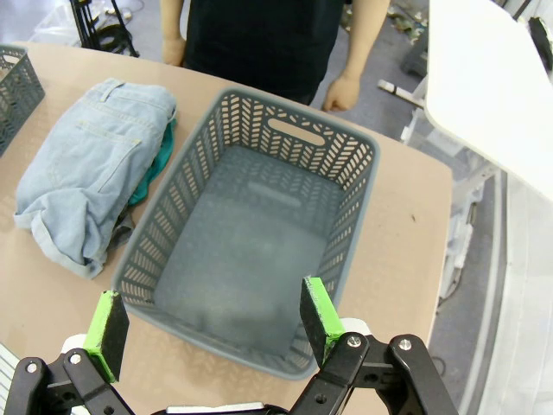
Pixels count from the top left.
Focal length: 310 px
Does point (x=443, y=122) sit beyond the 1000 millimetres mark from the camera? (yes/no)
No.
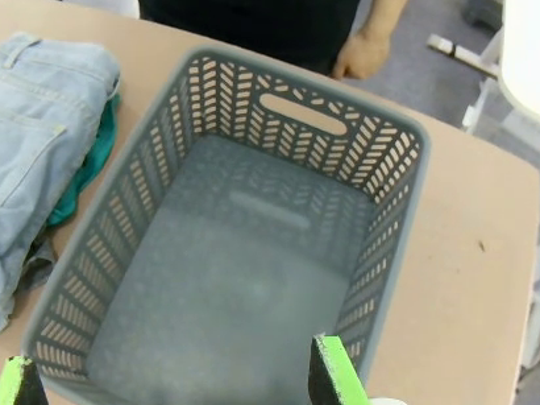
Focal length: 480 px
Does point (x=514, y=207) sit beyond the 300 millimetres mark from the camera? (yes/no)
Yes.
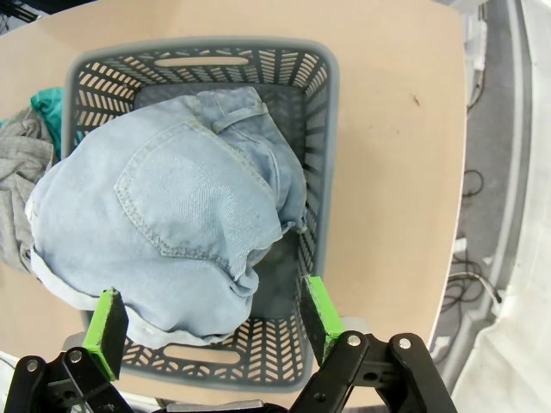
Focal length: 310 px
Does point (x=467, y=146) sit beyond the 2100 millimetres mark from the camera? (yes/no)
No.
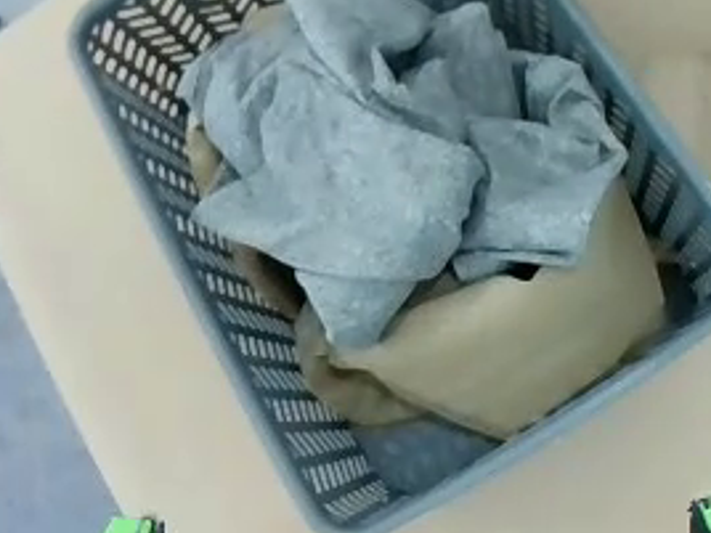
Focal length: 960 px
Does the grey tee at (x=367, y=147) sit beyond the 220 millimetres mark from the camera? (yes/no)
Yes.
